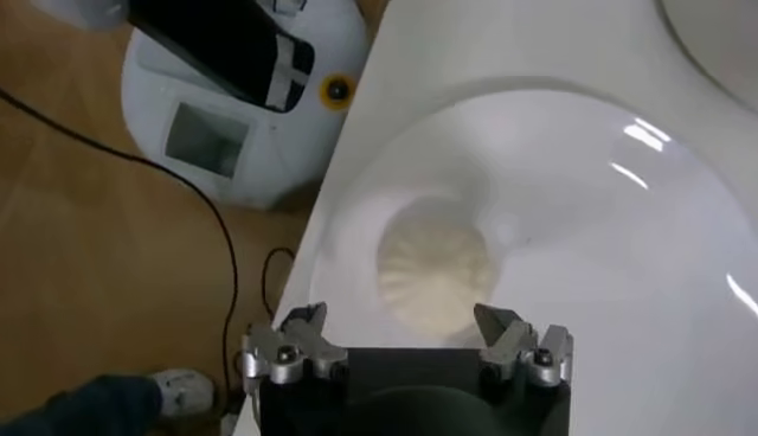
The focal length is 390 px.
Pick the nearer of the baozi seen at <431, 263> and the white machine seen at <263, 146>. The baozi is in front.
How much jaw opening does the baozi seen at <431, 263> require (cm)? Looks like 7.7 cm.
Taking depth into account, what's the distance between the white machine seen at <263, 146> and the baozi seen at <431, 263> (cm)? Somewhere around 68.5 cm.
